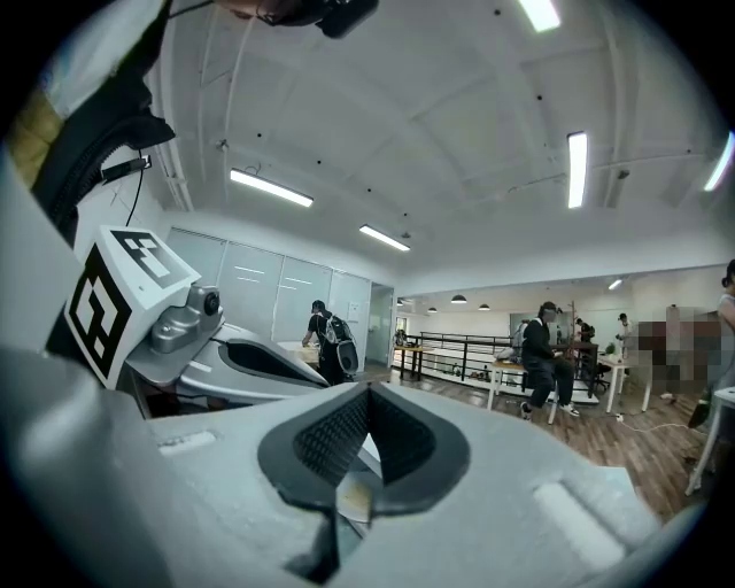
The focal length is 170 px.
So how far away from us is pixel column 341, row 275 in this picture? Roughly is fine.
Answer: 389cm
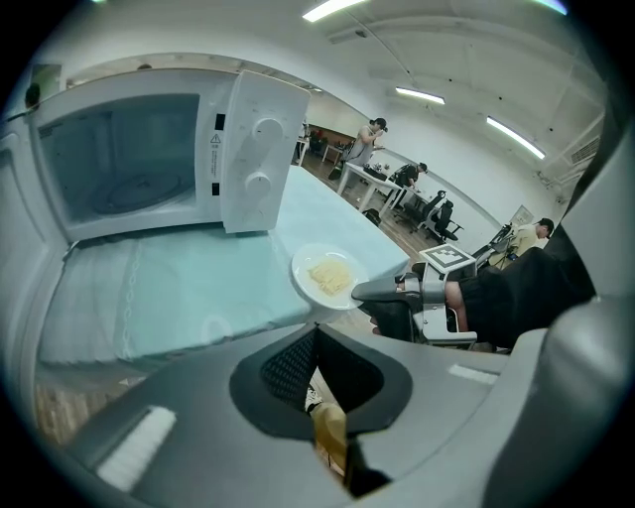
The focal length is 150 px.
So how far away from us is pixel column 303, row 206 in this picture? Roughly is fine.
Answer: 45cm
